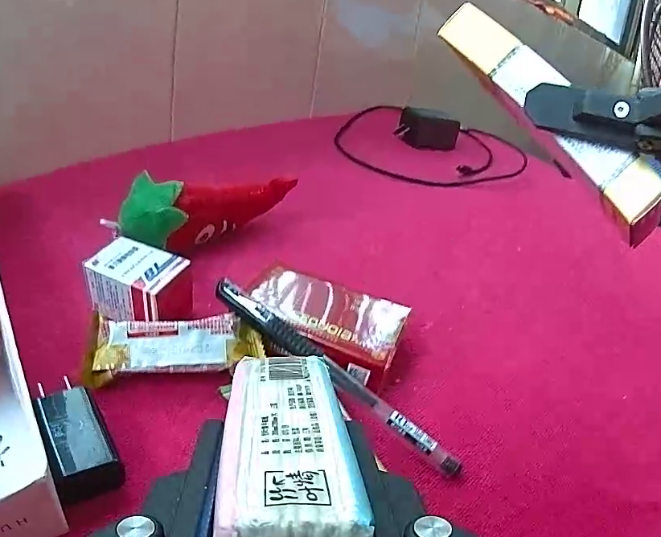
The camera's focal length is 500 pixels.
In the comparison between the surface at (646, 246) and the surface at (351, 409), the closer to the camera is the surface at (351, 409).
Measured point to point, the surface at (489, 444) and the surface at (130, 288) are 194mm apart.
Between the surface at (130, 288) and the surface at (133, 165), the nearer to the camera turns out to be the surface at (130, 288).
